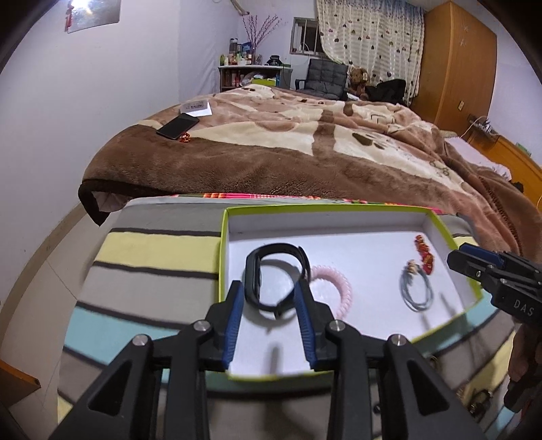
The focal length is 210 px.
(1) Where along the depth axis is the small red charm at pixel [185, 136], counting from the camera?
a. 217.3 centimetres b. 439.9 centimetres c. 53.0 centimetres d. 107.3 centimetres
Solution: c.
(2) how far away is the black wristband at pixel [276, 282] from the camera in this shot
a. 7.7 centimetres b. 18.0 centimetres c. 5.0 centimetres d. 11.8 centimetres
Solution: b.
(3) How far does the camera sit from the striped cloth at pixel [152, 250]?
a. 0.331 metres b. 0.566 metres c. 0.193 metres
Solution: c.
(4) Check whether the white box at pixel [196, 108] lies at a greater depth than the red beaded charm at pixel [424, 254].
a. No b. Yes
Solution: b.
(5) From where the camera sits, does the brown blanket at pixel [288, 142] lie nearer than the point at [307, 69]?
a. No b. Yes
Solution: b.
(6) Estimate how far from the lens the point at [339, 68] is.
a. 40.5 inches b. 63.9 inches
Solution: b.
